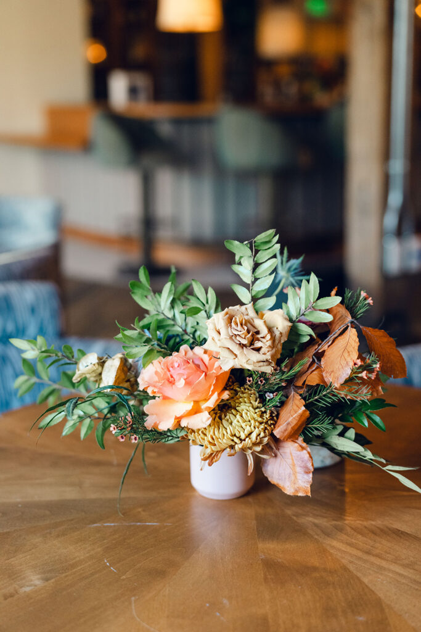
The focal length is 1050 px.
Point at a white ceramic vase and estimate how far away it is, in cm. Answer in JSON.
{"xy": [220, 476], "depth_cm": 117.1}
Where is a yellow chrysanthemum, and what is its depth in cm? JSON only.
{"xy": [235, 426], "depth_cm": 108.8}
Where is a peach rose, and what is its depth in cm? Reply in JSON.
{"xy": [183, 389], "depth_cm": 106.0}
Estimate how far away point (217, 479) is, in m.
1.173
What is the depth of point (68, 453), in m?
1.318
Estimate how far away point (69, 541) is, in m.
1.113
